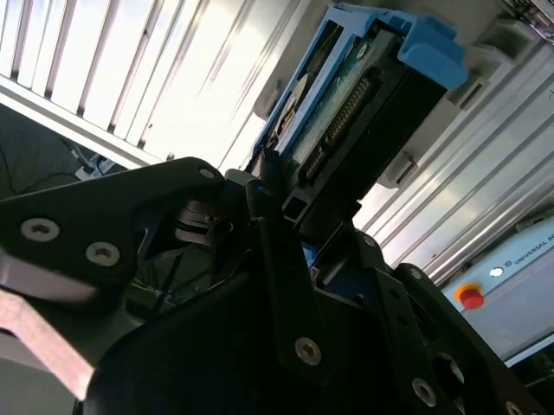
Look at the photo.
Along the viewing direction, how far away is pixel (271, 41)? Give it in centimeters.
Roughly 36.9 cm

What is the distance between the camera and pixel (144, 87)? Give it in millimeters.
Roughly 403 mm

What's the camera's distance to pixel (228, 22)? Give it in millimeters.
Roughly 362 mm

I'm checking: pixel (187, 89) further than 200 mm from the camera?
Yep

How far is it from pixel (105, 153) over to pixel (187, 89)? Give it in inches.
Roughly 5.7 in

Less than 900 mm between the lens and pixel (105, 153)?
Yep

